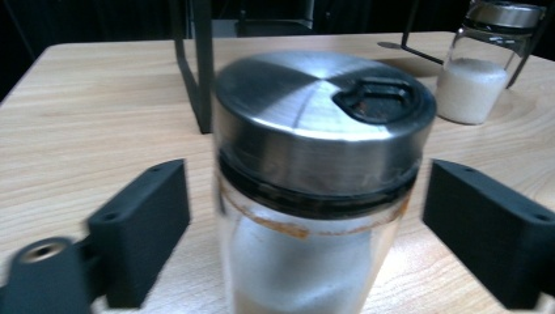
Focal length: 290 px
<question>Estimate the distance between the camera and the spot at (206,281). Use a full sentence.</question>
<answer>The camera is separated from the spot at (206,281) by 0.128 metres.</answer>
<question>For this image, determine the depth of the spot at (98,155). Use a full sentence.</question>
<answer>By my estimate, the spot at (98,155) is 0.200 metres from the camera.</answer>
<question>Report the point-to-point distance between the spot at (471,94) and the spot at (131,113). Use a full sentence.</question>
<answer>A straight line from the spot at (471,94) to the spot at (131,113) would be 0.298 metres long.</answer>
